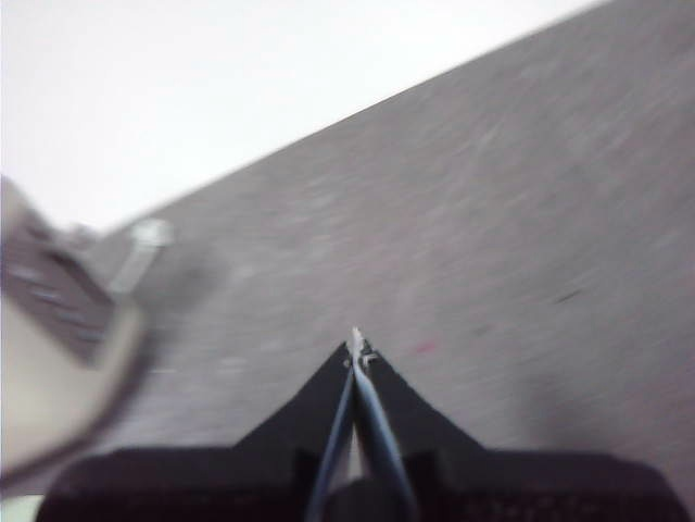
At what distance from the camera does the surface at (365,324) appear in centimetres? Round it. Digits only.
35
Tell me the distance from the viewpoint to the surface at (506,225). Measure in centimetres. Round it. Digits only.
36
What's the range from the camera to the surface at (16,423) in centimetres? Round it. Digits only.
35
